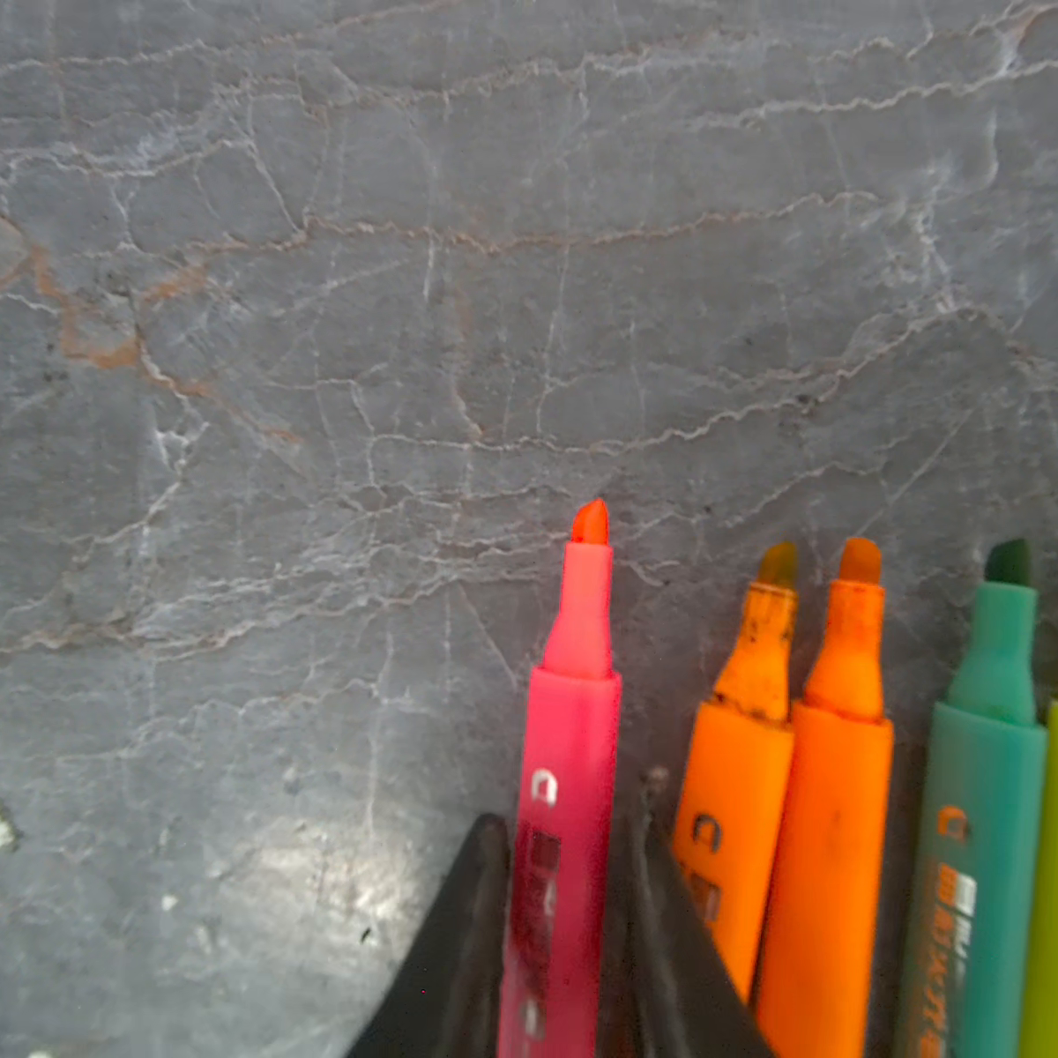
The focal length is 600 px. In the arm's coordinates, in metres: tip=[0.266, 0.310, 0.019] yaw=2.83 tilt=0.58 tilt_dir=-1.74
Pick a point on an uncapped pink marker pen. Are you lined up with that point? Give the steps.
Uncapped pink marker pen: pixel (573, 724)
Going straight down, the gripper lands at: (554, 849)
Gap right in the picture ≈ 0.004 m
Gap up in the picture ≈ 0.020 m
Picture right, in the arm's axes = (cos(yaw), sin(yaw)) = (cos(2.83), sin(2.83)) = (-0.952, 0.307)
Picture up, in the arm's axes = (-sin(yaw), cos(yaw)) = (-0.307, -0.952)
Move = gap right * picture right + gap up * picture up = 0.004 * (-0.952, 0.307) + 0.020 * (-0.307, -0.952) = (-0.010, -0.018) m
Goal = tip + move = (0.266, 0.310) + (-0.010, -0.018) = (0.256, 0.292) m
Distance to move = sqrt((-0.010)^2 + (-0.018)^2) = 0.021 m
Lined up (within 0.02 m)? 0.021 >= 0.02, so no
